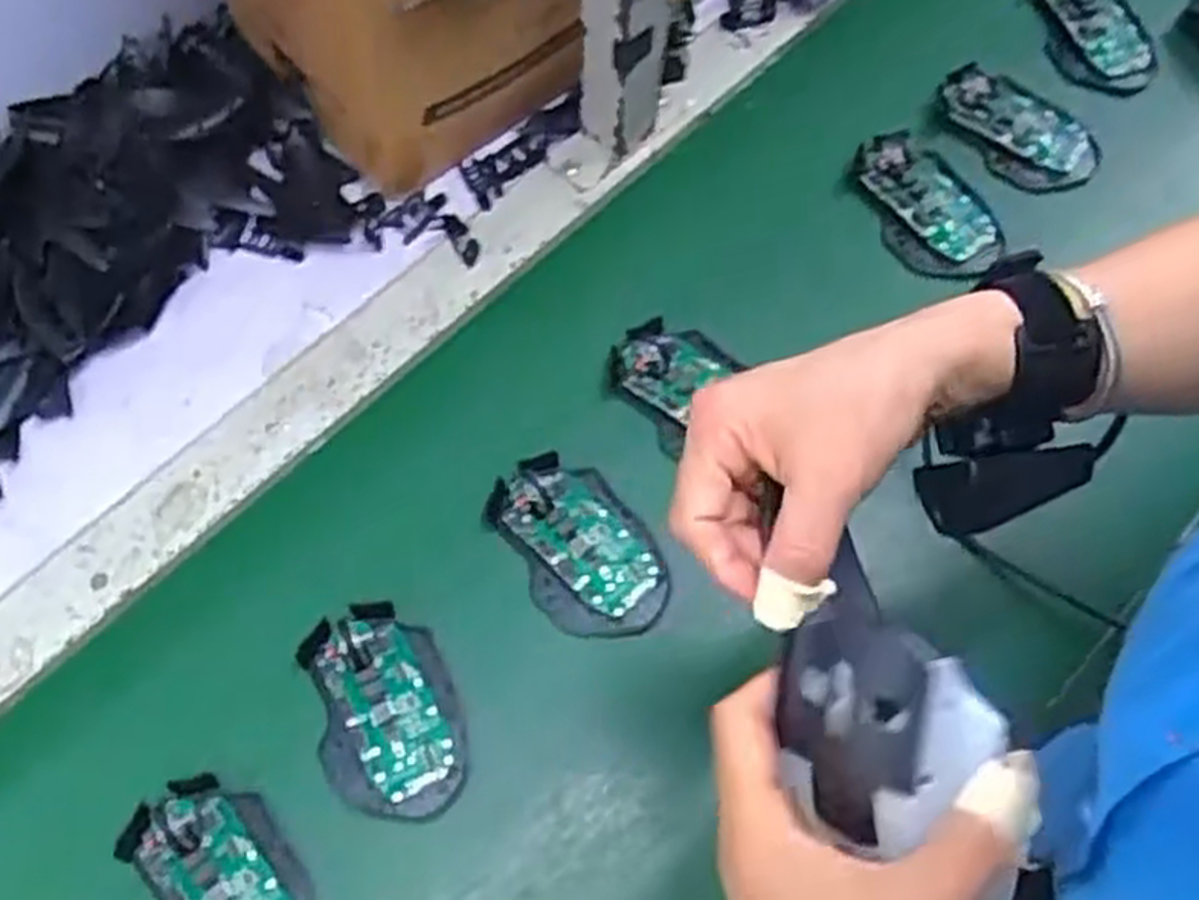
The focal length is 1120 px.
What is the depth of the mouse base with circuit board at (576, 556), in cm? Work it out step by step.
Opposite edges: (526, 458), (639, 635)
True size ≈ 11.8 cm
Size in the image = √((639 - 526)² + (635 - 458)²) = 210 px
Depth = focal length × true size / size in the image = 1120 × 11.8 / 210 = 62.9 cm
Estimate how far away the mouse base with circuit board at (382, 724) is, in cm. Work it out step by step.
Opposite edges: (360, 603), (412, 821)
True size ≈ 11.8 cm
Size in the image = √((412 - 360)² + (821 - 603)²) = 224 px
Depth = focal length × true size / size in the image = 1120 × 11.8 / 224 = 59.0 cm
